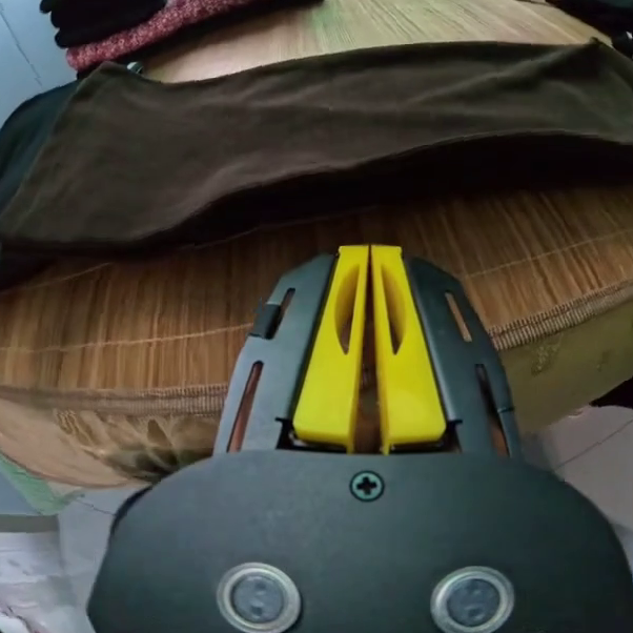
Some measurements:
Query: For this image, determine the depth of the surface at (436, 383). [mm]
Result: 74
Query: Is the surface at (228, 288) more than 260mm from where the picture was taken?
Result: No
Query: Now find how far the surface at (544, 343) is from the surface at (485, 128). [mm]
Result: 166
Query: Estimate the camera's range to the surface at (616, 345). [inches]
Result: 5.2
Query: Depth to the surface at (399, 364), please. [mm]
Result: 78
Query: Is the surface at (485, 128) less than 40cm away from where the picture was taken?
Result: Yes
